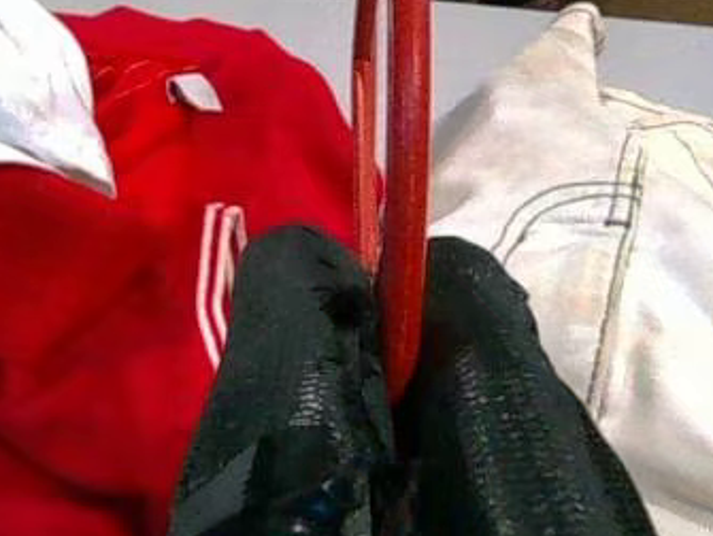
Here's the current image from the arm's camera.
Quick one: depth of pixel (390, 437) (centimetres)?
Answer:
Around 7.0 cm
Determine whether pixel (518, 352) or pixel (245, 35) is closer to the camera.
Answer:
Pixel (518, 352)
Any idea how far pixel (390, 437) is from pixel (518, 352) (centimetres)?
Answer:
Around 1.2 cm
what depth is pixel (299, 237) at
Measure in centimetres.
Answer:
Around 8.4 cm
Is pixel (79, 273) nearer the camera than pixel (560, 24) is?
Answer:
Yes
